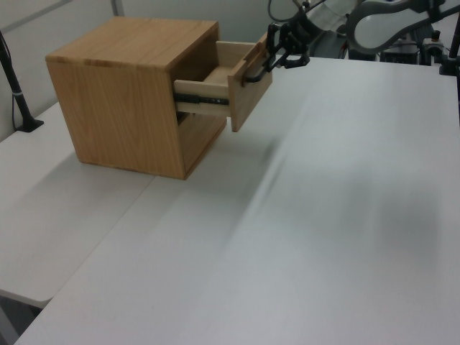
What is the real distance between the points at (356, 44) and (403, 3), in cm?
10.9
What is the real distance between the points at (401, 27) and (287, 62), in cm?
31.2
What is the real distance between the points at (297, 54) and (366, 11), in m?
0.235
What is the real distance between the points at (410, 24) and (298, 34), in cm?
25.3
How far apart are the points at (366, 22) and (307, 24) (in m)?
0.170
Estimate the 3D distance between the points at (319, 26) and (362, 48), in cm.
13.4
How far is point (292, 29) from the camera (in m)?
1.000
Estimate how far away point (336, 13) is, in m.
0.937
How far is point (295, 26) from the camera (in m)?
0.993
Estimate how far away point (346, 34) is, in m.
0.888
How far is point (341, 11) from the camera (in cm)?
93.5
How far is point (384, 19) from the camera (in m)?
0.830
